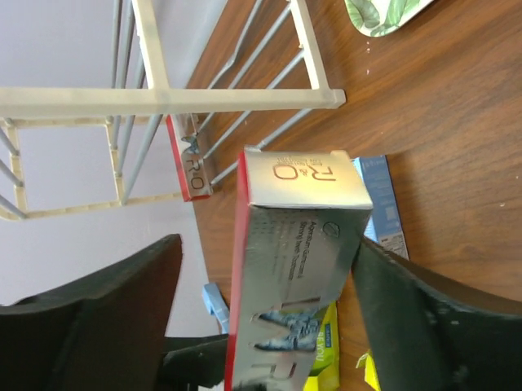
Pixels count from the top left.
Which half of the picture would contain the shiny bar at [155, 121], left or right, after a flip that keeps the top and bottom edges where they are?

right

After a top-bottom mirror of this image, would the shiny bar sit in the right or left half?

left

